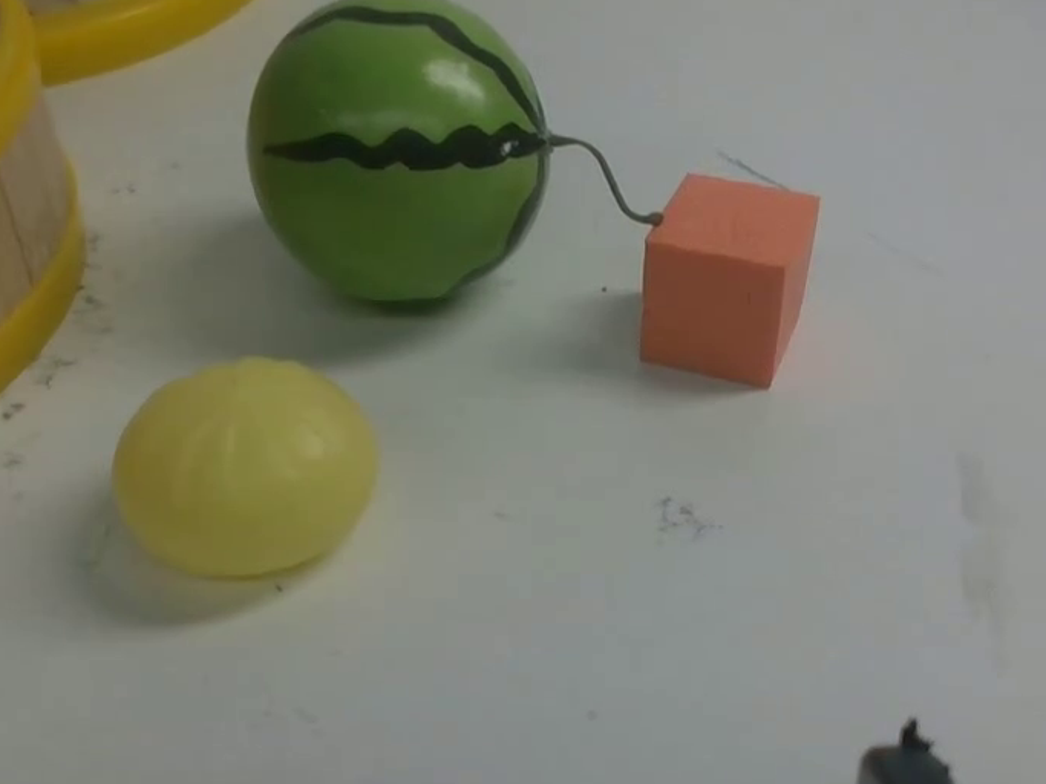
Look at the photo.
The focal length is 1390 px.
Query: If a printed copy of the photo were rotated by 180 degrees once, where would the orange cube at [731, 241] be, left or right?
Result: Left
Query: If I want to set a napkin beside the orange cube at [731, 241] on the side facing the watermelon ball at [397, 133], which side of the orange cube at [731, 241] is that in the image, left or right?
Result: Left
